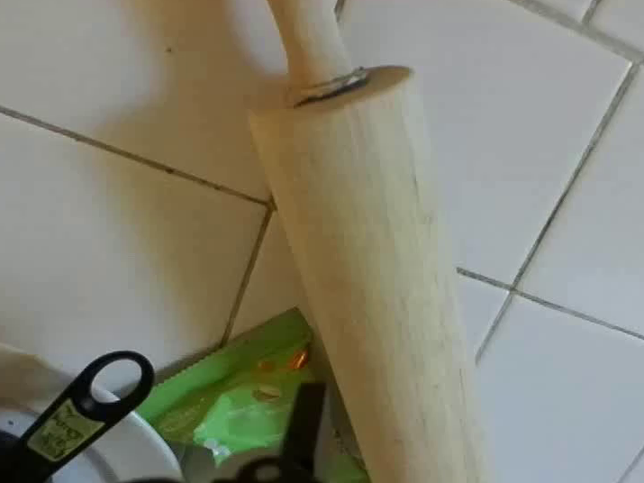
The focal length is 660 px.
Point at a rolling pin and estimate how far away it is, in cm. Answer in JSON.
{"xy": [341, 143], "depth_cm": 20.0}
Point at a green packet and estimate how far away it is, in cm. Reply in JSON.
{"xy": [218, 409], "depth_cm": 28.7}
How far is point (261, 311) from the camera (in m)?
0.29
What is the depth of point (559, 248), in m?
0.28
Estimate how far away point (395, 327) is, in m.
0.23
